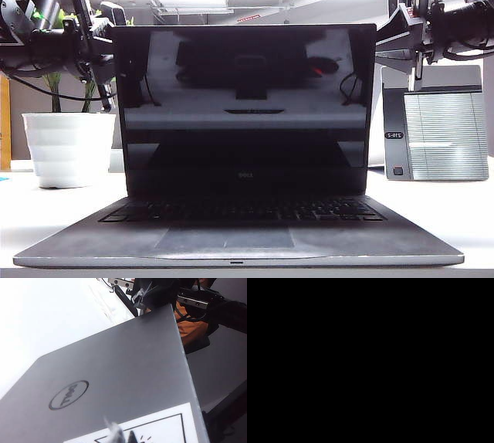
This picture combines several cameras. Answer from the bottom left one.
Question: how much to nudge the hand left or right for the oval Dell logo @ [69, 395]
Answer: 6.6 cm left

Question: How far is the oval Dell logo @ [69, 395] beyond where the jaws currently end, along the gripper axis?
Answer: 11.2 cm

